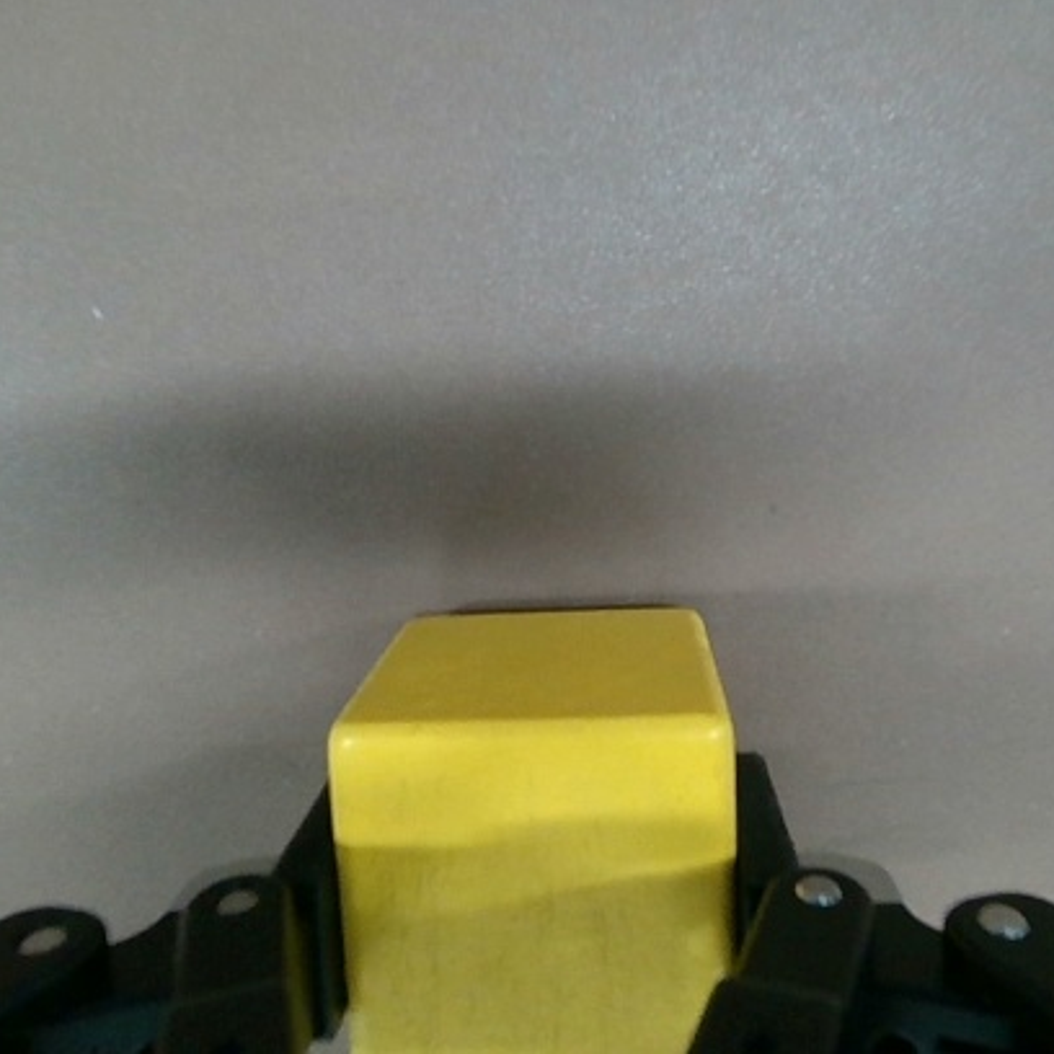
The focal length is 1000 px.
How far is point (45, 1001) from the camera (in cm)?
9.9
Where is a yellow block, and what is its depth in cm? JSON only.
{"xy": [536, 763], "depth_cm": 12.4}
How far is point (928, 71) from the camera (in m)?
0.163
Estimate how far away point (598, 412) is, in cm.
16.8
